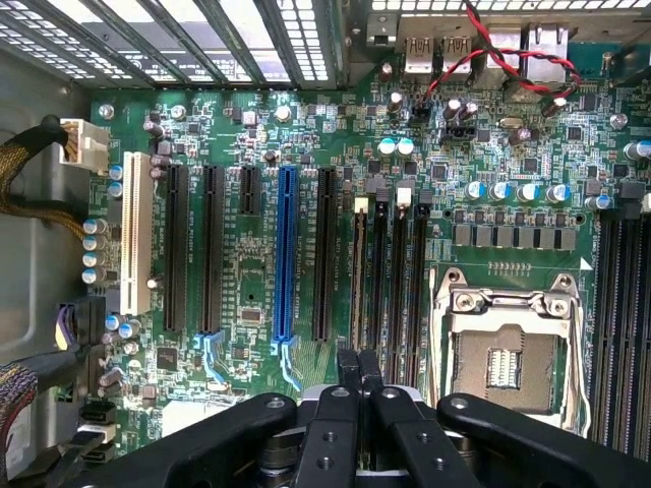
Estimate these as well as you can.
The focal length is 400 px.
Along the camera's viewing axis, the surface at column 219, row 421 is 3.7 inches out.
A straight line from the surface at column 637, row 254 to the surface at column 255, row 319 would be 7.8 inches long.
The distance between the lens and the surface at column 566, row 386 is 7.9 inches.
